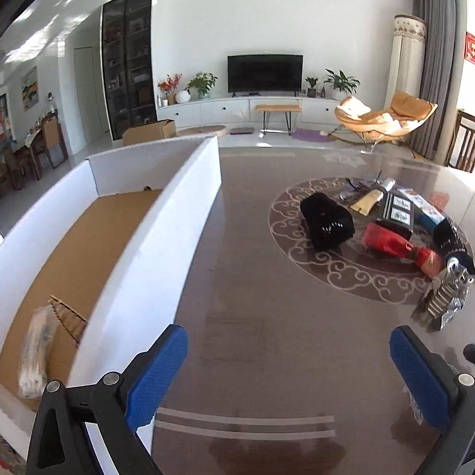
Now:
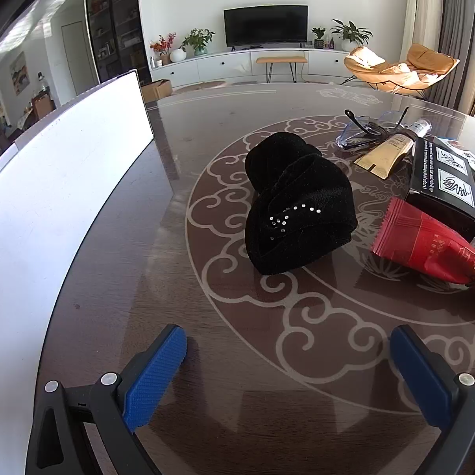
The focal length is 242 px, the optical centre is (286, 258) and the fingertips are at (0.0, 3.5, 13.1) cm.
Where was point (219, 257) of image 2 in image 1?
[294, 247]
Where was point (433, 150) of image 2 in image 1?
[392, 198]
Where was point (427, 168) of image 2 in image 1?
[387, 208]
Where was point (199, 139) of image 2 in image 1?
[258, 190]
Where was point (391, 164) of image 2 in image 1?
[370, 207]
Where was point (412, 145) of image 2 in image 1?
[382, 196]
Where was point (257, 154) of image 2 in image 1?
[307, 203]
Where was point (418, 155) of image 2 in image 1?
[384, 201]
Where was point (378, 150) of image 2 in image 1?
[363, 200]
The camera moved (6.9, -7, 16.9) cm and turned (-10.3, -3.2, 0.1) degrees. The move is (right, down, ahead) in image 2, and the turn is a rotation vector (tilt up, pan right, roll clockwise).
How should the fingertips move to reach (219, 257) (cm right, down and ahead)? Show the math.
Match in image 1: (294, 247)
Lens distortion: small
With the camera's turn undone = (294, 247) rotated by (10.3, 3.2, -0.1) degrees = (308, 202)
Parallax in x = 308 - 219 = 89 px
Pixels from centre = 308 - 286 = 22 px
Depth = (focal length * move right - pixels from centre * move ahead) / parallax = (242 * 6.9 - 22 * 16.9) / 89 = (1669.8 - 371.8) / 89 = 1298 / 89 = 14.6 cm
Right of the camera ≈ -4.2 cm
Down from the camera ≈ -0.1 cm
From the fingertips = (right, down, depth) - fingertips = (-4.2, -0.1, 14.6) - (0.0, 3.5, 13.1) = (-4.2, -3.6, 1.5) cm
Is that point where the fingertips would close? no
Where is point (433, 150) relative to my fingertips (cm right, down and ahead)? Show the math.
Match in image 1: (392, 198)
Lens distortion: too large to triangulate
Depth ≈ 17.1 cm
Right of the camera ≈ 13.1 cm
Down from the camera ≈ -9.6 cm
From the fingertips = (right, down, depth) - fingertips = (13.1, -9.6, 17.1) - (0.0, 3.5, 13.1) = (13.1, -13.1, 4.0) cm
Is that point where the fingertips would close? no
